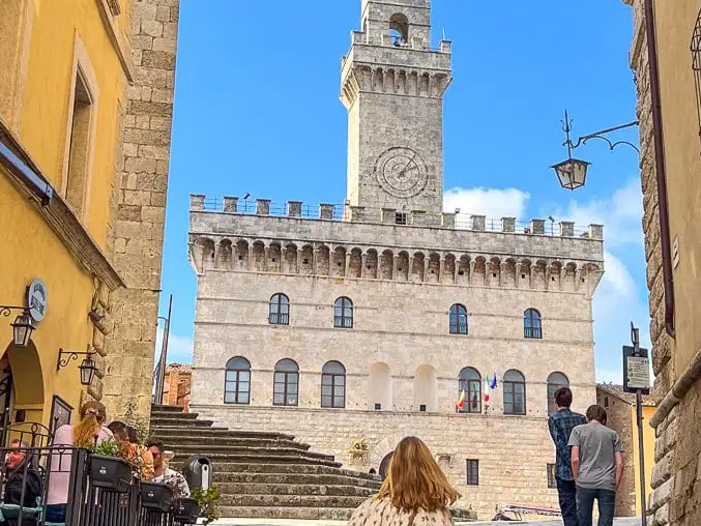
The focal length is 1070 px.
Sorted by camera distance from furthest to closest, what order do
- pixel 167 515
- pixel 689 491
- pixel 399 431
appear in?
1. pixel 399 431
2. pixel 689 491
3. pixel 167 515

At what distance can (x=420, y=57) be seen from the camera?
50113 mm

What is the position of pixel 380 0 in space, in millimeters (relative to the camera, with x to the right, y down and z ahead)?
(1465, -12641, 51984)

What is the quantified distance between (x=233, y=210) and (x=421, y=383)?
10287mm

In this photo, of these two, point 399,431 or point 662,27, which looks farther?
point 399,431

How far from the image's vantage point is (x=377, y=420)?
41.9m

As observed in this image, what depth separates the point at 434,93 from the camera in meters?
50.1

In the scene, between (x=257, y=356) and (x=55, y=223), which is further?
(x=257, y=356)

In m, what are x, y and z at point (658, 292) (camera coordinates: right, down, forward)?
(3.59, 0.34, 12.38)

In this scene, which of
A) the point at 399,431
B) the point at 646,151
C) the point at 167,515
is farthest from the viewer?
the point at 399,431

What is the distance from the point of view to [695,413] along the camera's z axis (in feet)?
31.9

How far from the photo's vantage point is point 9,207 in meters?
9.43

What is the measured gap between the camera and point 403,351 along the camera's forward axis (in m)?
43.0

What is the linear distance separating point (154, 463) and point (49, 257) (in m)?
2.40

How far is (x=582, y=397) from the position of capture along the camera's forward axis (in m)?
43.5

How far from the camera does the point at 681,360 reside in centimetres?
1063

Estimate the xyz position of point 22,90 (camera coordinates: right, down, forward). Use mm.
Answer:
(-2925, -1537, 9785)

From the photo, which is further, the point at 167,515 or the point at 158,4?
the point at 158,4

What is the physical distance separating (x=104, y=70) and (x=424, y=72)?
3781 cm

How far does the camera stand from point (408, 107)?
4947 centimetres

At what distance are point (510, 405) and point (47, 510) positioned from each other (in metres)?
38.2

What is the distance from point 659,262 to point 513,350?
31953mm

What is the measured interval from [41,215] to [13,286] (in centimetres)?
99
